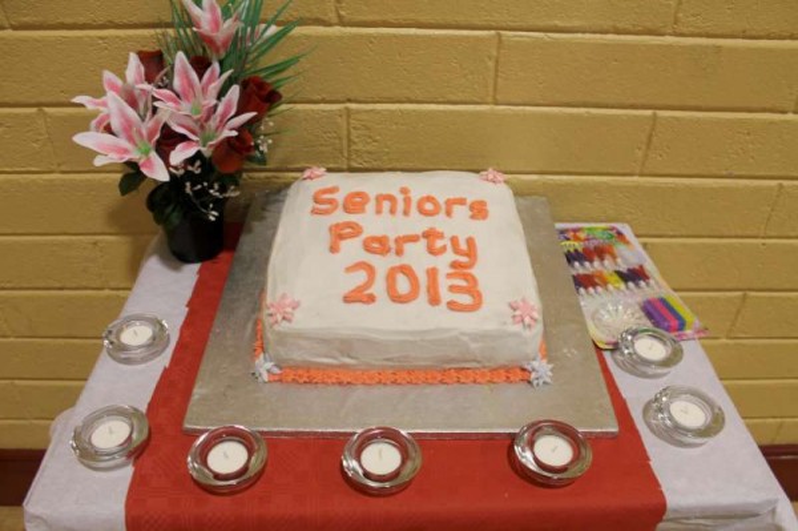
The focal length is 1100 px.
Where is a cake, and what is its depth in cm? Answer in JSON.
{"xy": [399, 282], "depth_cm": 112.0}
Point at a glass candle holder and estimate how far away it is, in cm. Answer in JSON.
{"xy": [684, 417], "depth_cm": 109.8}
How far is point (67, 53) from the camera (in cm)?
122.9
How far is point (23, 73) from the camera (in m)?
1.242
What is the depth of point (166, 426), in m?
1.081
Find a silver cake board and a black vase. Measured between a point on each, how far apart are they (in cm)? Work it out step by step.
Silver cake board: pixel (411, 399), depth ≈ 109.7 cm
Black vase: pixel (197, 237), depth ≈ 125.0 cm
Gap across the image ≈ 29.3 cm
Depth gap = 125.0 − 109.7 = 15.3 cm
Straight-line distance = √(gap across the image² + depth gap²) = √(29.3² + 15.3²) = 33.1 cm
